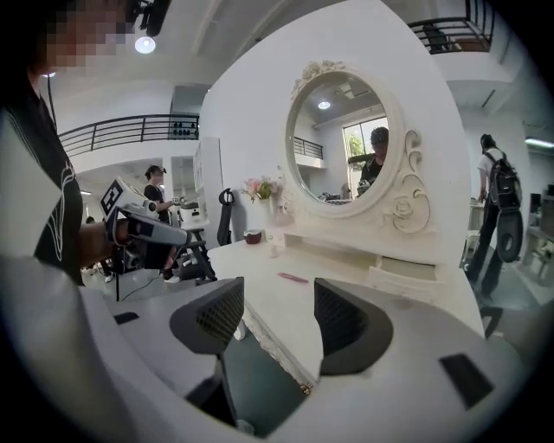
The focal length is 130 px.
- Tell me if the pink stick at (293,278) is beyond 250 millimeters from the camera. True or false?
- true
- Tell me if the spot at (172,136) is beyond 5000 millimeters from the camera. True or false?
- false
- Tell me if the spot at (351,243) is beyond 160 millimeters from the camera. True or false?
- true
- Tell me if the spot at (292,266) is beyond 200 millimeters from the camera. True or false?
- true
- Tell me if the spot at (245,157) is beyond 1400 millimeters from the camera. True or false?
- false
- Tell me if the spot at (248,311) is beyond 200 millimeters from the camera. True or false?
- true
- Does the spot at (281,247) or the spot at (244,266) sit farther from the camera?
- the spot at (281,247)
- distance the spot at (292,266) and the pink stick at (293,278)
- about 67 millimeters
